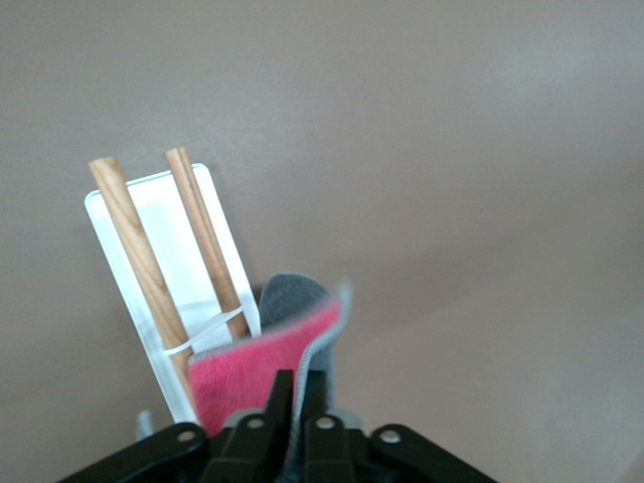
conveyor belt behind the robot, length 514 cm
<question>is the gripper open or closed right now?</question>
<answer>It's closed, or nearly so, on a piece of fabric.</answer>
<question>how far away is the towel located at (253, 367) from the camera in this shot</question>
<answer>18.2 centimetres.</answer>
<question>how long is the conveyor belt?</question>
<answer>The conveyor belt is 514 cm long.</answer>
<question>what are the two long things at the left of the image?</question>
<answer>They're two wooden sticks.</answer>
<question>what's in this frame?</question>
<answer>A wrist camera view of black gripper fingers at a pink and grey cloth, next to a white board with two wooden sticks strapped to it, on a plain greyish-brown surface.</answer>
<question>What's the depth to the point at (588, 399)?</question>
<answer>56.3 centimetres.</answer>
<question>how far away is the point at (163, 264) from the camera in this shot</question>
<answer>35.0 centimetres.</answer>
